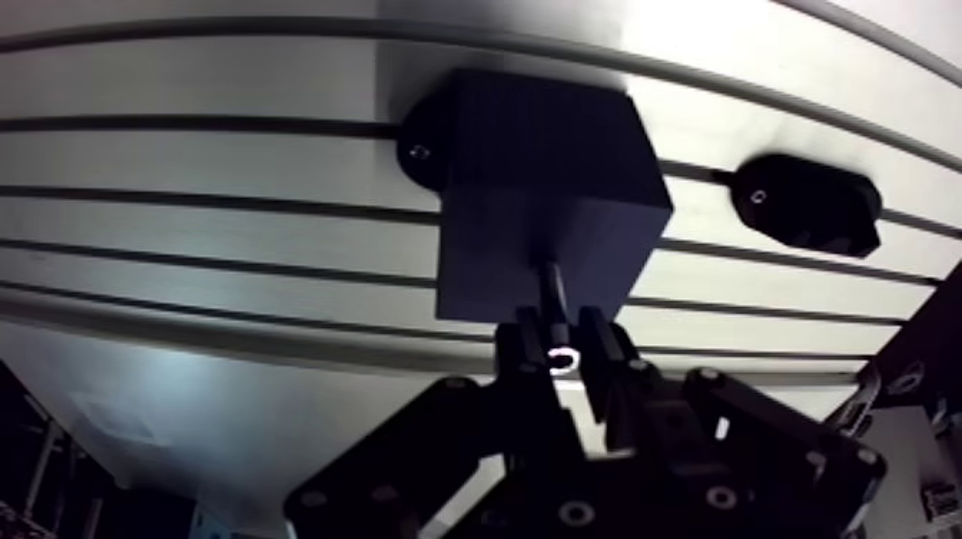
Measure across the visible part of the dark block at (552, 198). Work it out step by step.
Physical size ≈ 7.6 cm
Edges: (443, 195), (671, 203)
Size in pixels = √((671 - 443)² + (203 - 195)²) = 228 px
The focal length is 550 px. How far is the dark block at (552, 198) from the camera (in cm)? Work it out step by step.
Distance from the camera = focal length × physical size / size in pixels = 550 × 7.6 / 228 = 18.3 cm
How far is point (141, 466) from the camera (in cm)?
55.7
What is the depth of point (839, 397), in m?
0.399
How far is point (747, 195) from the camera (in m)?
0.246
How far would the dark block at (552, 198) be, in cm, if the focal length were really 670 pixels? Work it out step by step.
Distance from the camera = focal length × physical size / size in pixels = 670 × 7.6 / 228 = 22.3 cm
